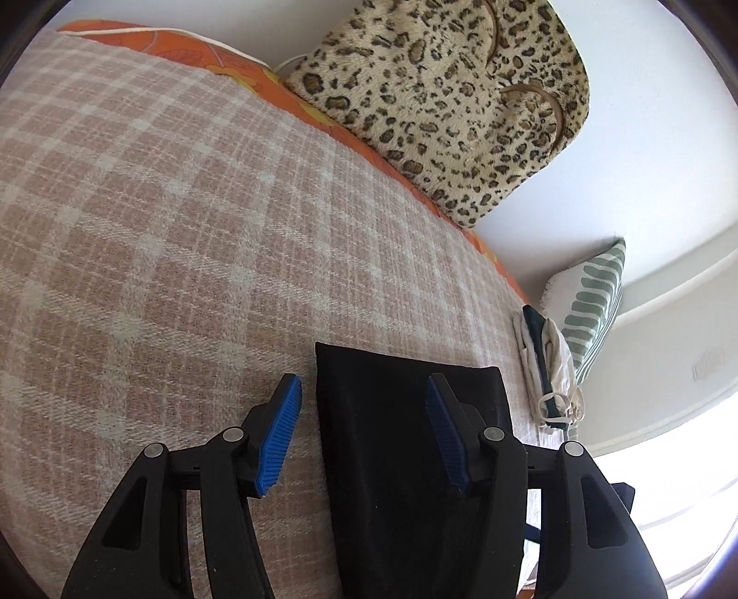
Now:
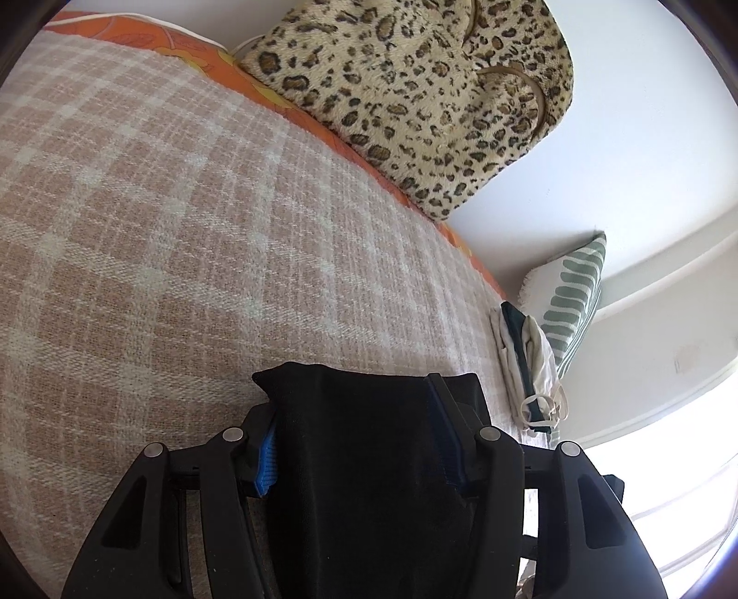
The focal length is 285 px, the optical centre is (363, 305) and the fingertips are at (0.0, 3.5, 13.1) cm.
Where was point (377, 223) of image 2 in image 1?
[413, 233]
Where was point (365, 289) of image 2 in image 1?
[406, 290]
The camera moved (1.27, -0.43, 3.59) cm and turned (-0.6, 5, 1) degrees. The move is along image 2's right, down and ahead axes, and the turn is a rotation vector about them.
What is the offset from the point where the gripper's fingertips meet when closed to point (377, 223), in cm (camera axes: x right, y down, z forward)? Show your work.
Same point in image 1: (413, 233)
Lens distortion: too large to triangulate
Depth ≈ 24.9 cm
Right of the camera ≈ 1.2 cm
Down from the camera ≈ -7.4 cm
Offset = (right, down, depth) - fingertips = (1.2, -7.4, 24.9) - (0.0, 3.5, 13.1) = (1.2, -10.9, 11.8) cm
Between the fingers? no
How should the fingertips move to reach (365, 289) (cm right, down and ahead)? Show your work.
Same point in image 1: (406, 290)
Lens distortion: small
With the camera's turn undone = (406, 290) rotated by (0.6, -5, -1) degrees = (381, 287)
Disparity in x = 381 - 365 = 16 px
Pixels from centre = 381 - 363 = 18 px
Depth = (focal length · move right - pixels from centre · move ahead) / disparity = (285 · 1.27 - 18 · 3.59) / 16 = (361.95 - 64.62) / 16 = 297.33 / 16 = 18.6 cm
Right of the camera = (x - centre x) · depth / focal length = (365 - 363) · 18.6 / 285 = 0.1 cm
Down from the camera = (y - centre y) · depth / focal length = (289 - 305) · 18.6 / 285 = -1.0 cm
Offset = (right, down, depth) - fingertips = (0.1, -1.0, 18.6) - (0.0, 3.5, 13.1) = (0.1, -4.5, 5.5) cm
Between the fingers? no
